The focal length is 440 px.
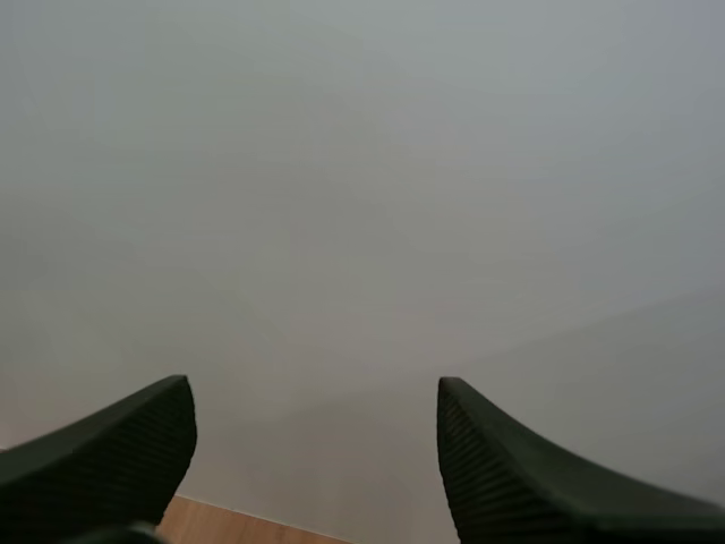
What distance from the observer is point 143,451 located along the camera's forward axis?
92 millimetres

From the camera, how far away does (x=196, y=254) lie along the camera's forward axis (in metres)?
0.385

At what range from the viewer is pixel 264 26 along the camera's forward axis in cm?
28.7

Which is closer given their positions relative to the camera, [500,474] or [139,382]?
[500,474]

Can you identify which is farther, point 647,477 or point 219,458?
point 219,458

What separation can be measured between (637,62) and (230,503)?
2.167 feet

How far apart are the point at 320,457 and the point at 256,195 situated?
31.1cm

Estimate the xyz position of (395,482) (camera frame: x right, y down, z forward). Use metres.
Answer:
(0.035, 0.234, 0.498)

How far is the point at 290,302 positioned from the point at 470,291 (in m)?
0.157

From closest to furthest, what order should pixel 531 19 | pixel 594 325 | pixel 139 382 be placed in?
1. pixel 531 19
2. pixel 594 325
3. pixel 139 382

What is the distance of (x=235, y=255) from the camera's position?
379mm

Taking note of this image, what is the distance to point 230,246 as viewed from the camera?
1.231 feet

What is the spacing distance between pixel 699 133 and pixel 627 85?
0.057 metres

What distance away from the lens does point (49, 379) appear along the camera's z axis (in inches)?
20.66

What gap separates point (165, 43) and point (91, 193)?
0.150 meters

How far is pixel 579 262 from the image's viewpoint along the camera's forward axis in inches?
12.99

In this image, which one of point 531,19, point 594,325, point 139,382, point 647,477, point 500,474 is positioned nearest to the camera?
point 500,474

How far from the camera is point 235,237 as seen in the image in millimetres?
370

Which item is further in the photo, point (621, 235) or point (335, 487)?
point (335, 487)

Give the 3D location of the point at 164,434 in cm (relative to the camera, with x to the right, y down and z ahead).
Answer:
(-4.6, 3.6, 10.0)

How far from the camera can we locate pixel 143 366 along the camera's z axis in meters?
0.473

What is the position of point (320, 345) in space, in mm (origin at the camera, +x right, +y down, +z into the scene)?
(-42, 64, 411)

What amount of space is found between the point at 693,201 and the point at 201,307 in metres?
0.405
